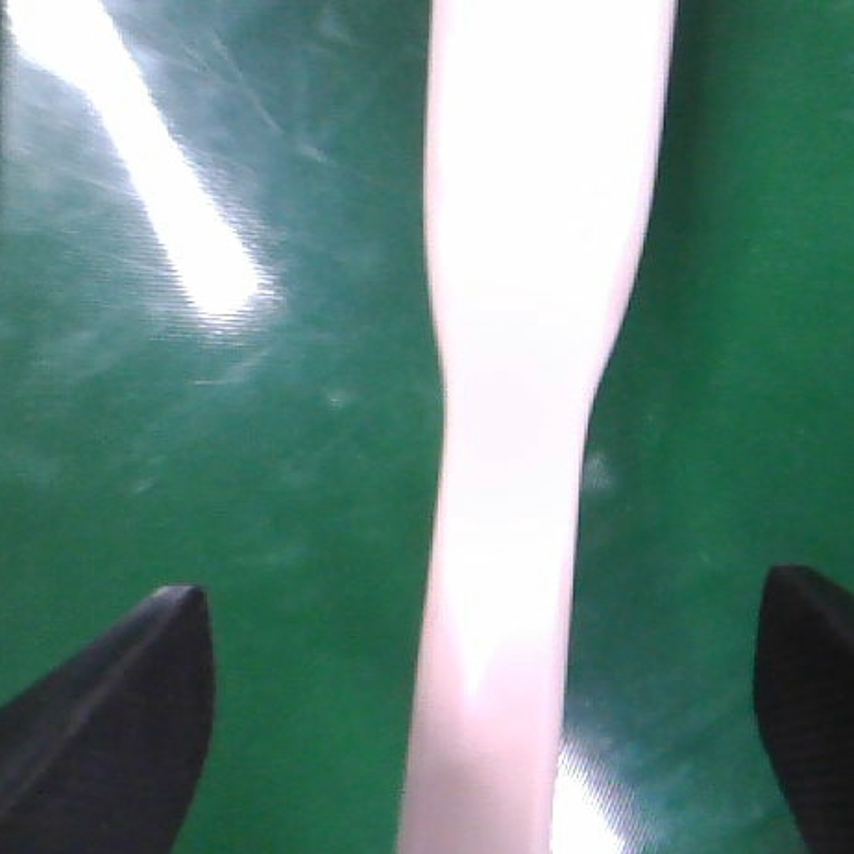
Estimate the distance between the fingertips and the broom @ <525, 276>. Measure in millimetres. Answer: 58 mm
